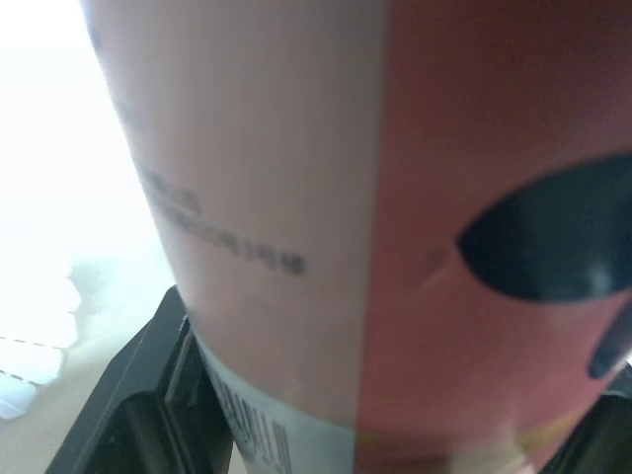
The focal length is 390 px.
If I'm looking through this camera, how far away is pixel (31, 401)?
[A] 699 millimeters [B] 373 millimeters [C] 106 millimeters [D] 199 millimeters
C
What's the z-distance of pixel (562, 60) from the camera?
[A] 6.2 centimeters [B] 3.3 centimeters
B
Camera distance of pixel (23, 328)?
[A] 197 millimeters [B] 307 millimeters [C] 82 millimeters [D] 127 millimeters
D
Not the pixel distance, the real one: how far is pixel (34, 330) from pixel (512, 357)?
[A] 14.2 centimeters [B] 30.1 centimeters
A
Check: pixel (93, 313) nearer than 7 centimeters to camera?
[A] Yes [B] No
B
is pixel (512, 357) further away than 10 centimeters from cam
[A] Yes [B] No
B
